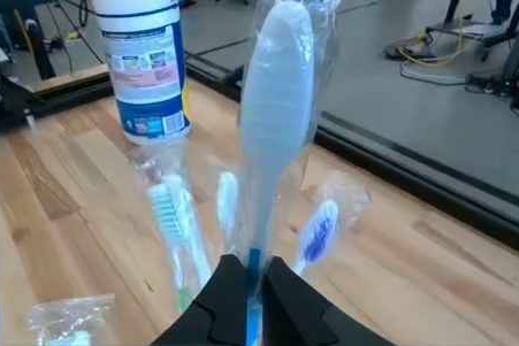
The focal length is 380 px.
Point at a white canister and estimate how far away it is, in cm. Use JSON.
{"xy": [145, 63], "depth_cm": 47.5}
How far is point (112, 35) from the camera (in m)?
0.46
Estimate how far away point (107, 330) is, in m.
0.33
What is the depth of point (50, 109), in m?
0.66
